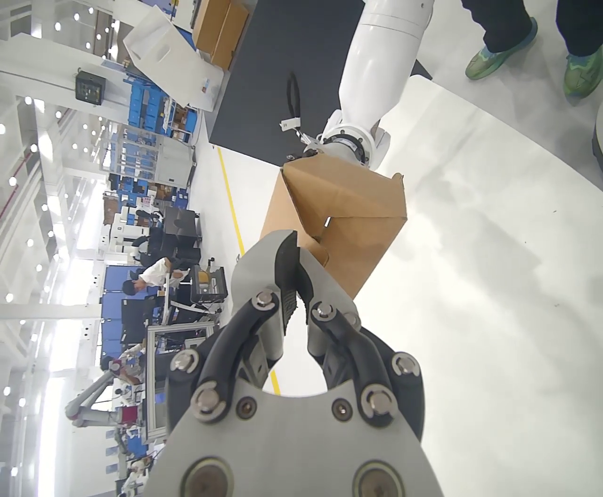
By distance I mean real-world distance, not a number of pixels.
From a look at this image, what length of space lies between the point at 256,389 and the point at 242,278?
0.049 m

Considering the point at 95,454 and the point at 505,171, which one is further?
the point at 95,454

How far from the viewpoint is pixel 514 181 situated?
0.326 meters

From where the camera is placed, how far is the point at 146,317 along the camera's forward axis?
2774 millimetres

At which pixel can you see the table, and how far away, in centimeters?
[494,235], 34.6 centimeters

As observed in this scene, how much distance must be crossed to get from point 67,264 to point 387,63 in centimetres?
817.7

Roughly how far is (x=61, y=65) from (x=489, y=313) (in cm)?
760.4

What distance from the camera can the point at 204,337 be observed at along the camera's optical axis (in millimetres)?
3073

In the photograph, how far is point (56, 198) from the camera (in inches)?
209.32

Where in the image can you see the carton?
(343,211)

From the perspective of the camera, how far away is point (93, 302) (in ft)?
17.025

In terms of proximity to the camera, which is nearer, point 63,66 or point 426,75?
point 426,75

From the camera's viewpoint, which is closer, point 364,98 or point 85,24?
point 364,98

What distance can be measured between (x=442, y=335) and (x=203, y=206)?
4660 millimetres

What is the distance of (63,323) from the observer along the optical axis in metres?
4.980

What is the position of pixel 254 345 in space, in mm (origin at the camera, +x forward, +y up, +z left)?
(82, -34, 15)

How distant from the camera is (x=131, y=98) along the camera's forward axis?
470.7cm

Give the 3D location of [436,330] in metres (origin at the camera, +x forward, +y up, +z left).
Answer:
(0.406, -0.146, -0.263)

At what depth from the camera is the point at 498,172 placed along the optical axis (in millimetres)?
344
